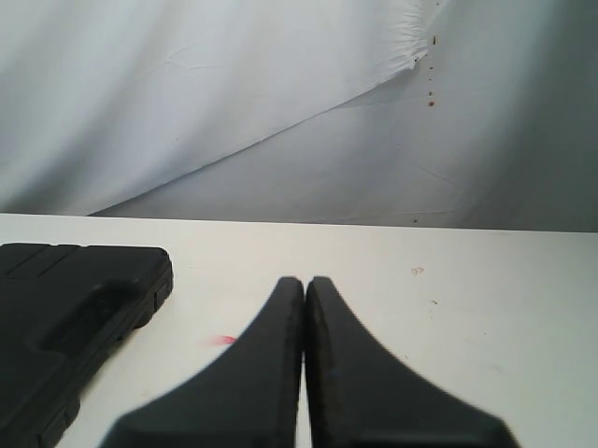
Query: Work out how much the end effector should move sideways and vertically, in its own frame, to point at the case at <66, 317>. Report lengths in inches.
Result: 8.2 inches left, then 6.6 inches down
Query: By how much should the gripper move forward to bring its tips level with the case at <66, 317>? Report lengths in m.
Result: around 0.259 metres
